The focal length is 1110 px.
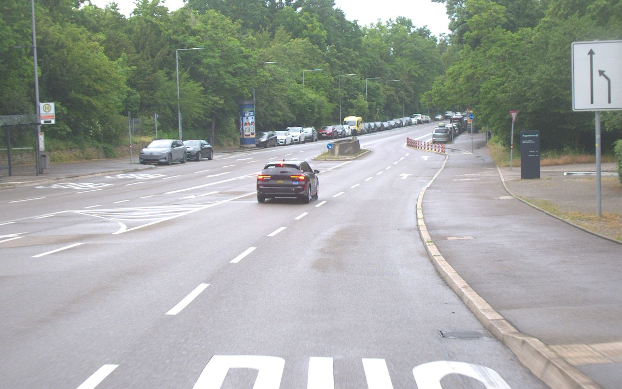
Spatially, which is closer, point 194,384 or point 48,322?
point 194,384

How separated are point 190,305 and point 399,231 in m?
14.1

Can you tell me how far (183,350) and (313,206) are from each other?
1059 inches

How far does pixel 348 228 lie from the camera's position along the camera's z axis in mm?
27281

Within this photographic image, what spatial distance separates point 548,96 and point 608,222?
129ft

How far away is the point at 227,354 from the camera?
371 inches

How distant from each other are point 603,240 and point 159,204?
17921mm

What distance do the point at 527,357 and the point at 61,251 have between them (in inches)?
473

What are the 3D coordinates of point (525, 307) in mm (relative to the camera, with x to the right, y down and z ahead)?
(2360, 1267, 12086)

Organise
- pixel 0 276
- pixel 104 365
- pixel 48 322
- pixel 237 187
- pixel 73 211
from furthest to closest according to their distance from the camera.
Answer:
1. pixel 237 187
2. pixel 73 211
3. pixel 0 276
4. pixel 48 322
5. pixel 104 365

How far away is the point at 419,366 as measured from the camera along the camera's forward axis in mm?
9141

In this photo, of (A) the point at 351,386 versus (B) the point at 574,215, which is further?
(B) the point at 574,215

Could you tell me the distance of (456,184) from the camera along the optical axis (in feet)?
164

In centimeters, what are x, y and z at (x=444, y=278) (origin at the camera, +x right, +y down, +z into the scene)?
(200, 129, 1636)

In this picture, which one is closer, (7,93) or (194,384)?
(194,384)

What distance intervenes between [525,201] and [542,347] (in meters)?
27.8

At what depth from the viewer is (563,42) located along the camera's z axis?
63.5 m

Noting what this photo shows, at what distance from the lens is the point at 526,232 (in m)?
23.6

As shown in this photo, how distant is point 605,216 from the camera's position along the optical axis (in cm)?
2785

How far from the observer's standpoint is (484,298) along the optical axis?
1309 cm

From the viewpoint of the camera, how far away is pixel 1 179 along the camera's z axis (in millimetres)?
47391

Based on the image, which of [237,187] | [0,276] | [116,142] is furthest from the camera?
[116,142]

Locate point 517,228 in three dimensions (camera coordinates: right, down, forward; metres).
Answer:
(4.68, 0.85, 24.84)
